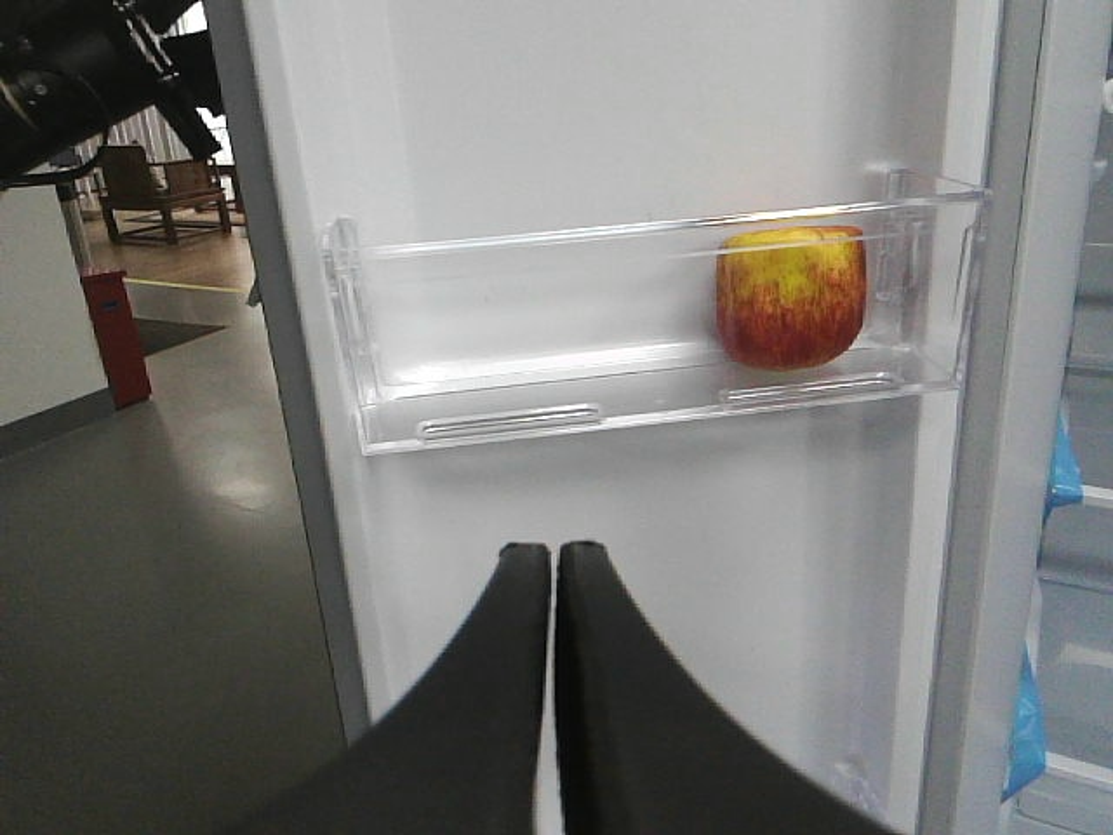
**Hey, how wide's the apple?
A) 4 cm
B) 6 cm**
B

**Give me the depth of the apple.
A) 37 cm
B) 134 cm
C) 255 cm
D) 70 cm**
A

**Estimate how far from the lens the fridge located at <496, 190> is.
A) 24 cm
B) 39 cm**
B

